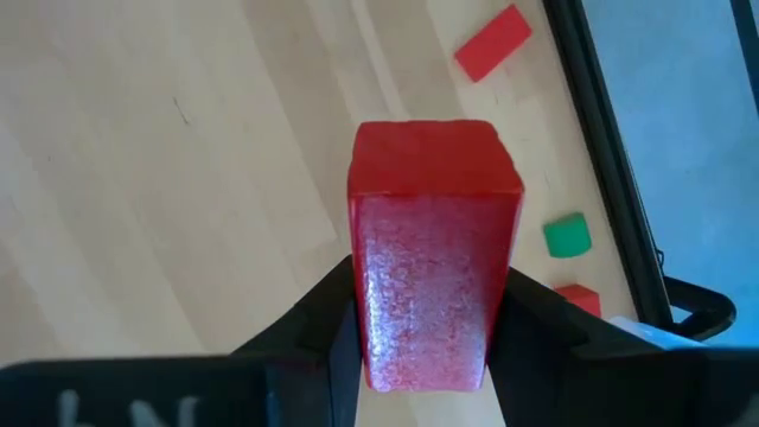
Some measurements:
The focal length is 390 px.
[INFO] required jaw opening for the red block at pixel x=433, y=248: 1.2 inches.
[INFO] the red block at pixel x=433, y=248 actual length: 2.6 inches.
[INFO] the red block at pixel x=433, y=248 compared to the green block at pixel x=567, y=235, nearer: The red block.
